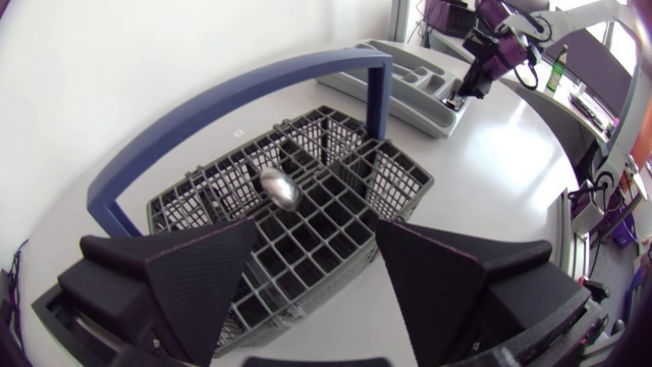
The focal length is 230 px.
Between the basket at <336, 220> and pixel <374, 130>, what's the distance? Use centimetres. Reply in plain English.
As the crow flies, the basket at <336, 220> to pixel <374, 130> is 9.0 cm.
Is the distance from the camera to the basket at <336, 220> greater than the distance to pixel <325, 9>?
no
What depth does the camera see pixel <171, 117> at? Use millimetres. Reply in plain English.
Along the camera's viewing axis, pixel <171, 117> is 84 mm out.
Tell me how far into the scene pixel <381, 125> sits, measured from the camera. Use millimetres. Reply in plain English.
Pixel <381, 125> sits 199 mm from the camera.
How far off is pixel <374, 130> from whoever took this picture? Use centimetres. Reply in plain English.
From where the picture was taken, pixel <374, 130> is about 20.5 cm away.
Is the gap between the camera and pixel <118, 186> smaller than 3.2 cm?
no
